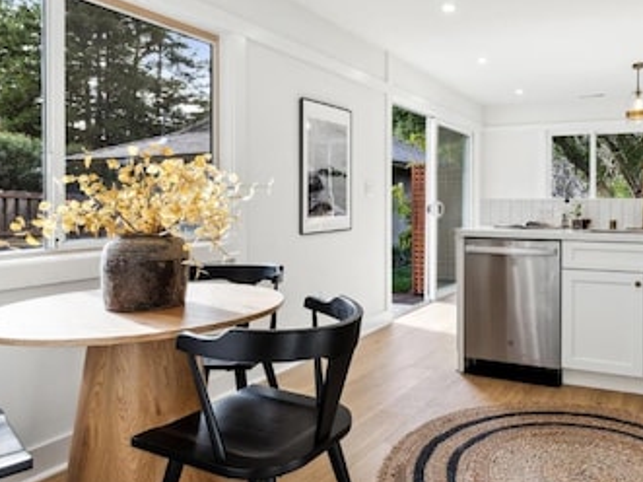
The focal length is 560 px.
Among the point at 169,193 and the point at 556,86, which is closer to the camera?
the point at 169,193

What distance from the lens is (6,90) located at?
8.28ft

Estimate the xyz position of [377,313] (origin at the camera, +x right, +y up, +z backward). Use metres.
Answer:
(0.52, -0.62, -4.88)

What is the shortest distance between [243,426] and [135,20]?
7.32ft

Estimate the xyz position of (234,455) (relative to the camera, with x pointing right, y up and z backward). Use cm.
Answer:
(-21, -55, -154)

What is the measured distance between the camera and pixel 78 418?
6.49ft

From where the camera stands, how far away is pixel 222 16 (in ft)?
10.7

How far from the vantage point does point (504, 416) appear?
2820 millimetres

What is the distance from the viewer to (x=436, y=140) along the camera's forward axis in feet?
20.1

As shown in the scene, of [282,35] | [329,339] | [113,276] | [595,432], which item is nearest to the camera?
[329,339]

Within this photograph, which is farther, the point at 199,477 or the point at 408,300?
the point at 408,300

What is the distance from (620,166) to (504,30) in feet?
11.7

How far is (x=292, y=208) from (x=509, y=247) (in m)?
1.48

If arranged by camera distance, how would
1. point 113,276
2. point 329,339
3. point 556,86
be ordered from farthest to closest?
point 556,86, point 113,276, point 329,339

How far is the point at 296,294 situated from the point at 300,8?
1.97 metres

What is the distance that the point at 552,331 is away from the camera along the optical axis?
319 cm

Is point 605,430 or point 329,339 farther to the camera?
point 605,430

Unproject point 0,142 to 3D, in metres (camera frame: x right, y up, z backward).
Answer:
(-1.25, 0.40, -2.51)

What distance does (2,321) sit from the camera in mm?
1860

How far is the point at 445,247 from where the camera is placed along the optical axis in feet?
22.3

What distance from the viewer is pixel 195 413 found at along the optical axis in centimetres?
193

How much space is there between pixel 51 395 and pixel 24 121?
1.15 meters

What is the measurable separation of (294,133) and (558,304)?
81.0 inches
